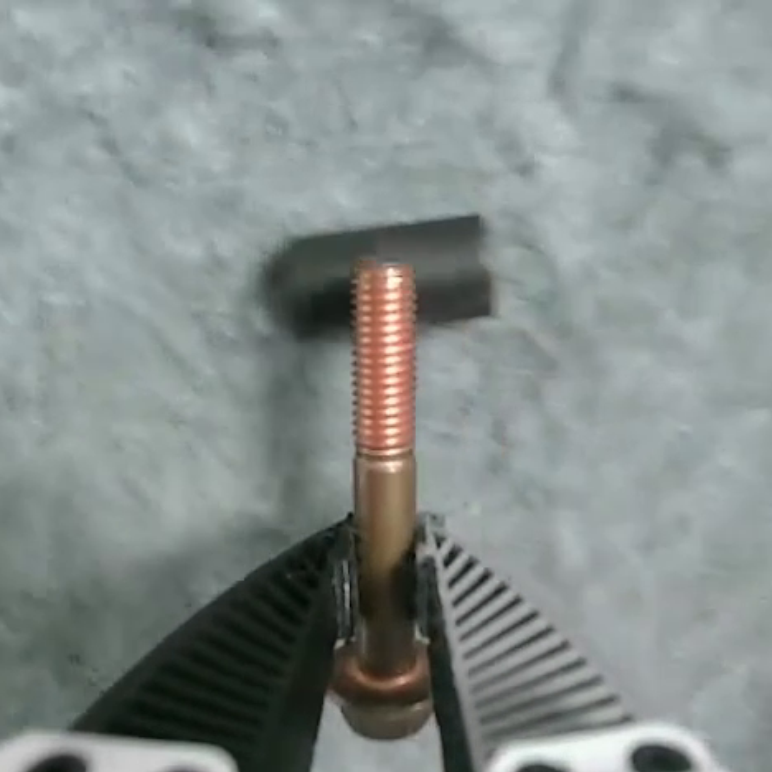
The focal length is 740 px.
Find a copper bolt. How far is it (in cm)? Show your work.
Pixel: (381, 672)
Opposite edges: (382, 263), (382, 738)
Span in the image = 738 - 263 = 475 px
Real span ≈ 7.8 cm
Distance from the camera = focal length × real span / span in the image = 740 × 7.8 / 475 = 12.2 cm
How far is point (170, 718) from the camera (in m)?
0.081
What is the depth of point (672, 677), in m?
0.175
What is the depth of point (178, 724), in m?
0.080
